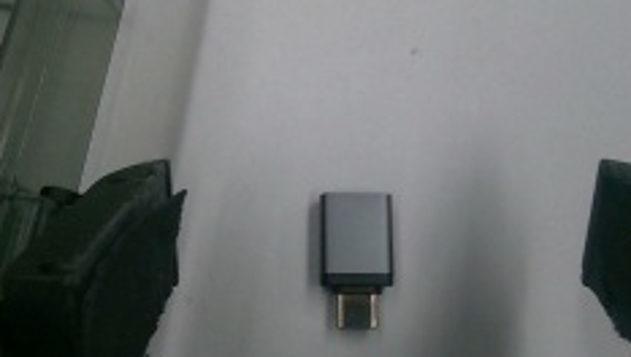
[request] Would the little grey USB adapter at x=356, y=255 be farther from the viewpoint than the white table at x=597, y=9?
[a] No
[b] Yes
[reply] [a]
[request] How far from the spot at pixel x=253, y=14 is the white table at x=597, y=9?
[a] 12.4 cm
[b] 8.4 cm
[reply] [b]
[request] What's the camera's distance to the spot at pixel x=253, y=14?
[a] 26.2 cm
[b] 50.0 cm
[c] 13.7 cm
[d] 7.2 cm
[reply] [c]
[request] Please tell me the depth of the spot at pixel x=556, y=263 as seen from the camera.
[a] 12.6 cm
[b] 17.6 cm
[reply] [a]
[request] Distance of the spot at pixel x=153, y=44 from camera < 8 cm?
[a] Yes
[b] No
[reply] [b]
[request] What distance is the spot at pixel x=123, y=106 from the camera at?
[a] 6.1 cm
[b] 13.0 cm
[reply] [b]
